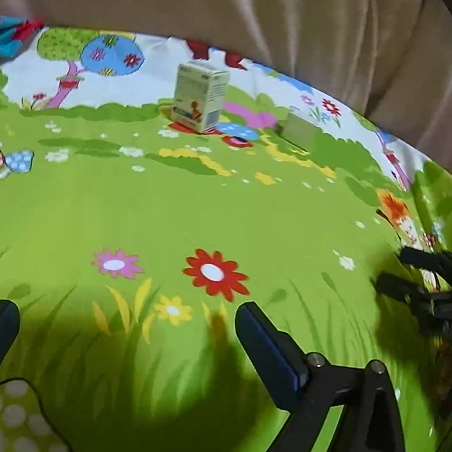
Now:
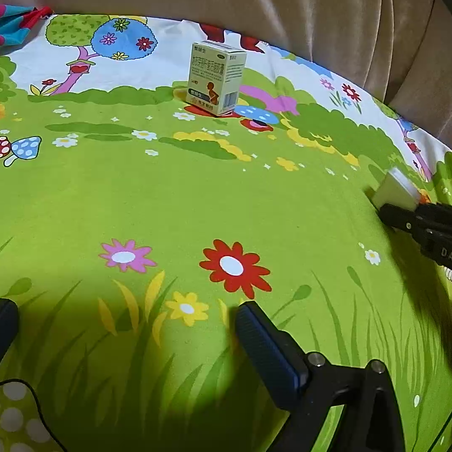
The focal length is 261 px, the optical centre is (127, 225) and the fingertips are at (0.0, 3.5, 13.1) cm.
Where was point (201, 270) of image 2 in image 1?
[185, 276]
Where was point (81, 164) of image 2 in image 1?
[72, 178]
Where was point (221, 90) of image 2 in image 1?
[204, 108]
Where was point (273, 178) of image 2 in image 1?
[251, 192]
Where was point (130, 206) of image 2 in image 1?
[118, 219]
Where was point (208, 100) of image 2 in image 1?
[192, 117]
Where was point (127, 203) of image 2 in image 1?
[116, 216]
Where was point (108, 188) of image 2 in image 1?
[98, 201]
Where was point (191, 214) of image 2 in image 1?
[175, 226]
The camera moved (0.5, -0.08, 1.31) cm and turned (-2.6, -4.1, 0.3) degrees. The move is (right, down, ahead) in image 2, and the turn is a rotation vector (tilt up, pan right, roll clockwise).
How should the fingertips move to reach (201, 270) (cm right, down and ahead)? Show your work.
Same point in image 1: (185, 276)
Lens distortion: small
Corrected for the turn = (185, 276) rotated by (2.6, 4.1, -0.3) degrees = (205, 264)
Parallax in y = 264 - 270 = -6 px, too small to triangulate
Depth by eye ~ 12.8 cm
Right of the camera ~ 3.8 cm
Down from the camera ~ 2.3 cm
Offset = (right, down, depth) - fingertips = (3.8, 2.3, 12.8) - (0.0, 3.5, 13.1) = (3.8, -1.2, -0.3) cm
If I closed now, would that point be between the fingertips? maybe
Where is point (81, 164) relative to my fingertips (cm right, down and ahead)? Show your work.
Same point in image 1: (72, 178)
Lens distortion: too large to triangulate
Depth by eye ~ 17.9 cm
Right of the camera ~ -3.2 cm
Down from the camera ~ -4.4 cm
Offset = (right, down, depth) - fingertips = (-3.2, -4.4, 17.9) - (0.0, 3.5, 13.1) = (-3.2, -7.9, 4.8) cm
If I closed now, would that point be between the fingertips? no
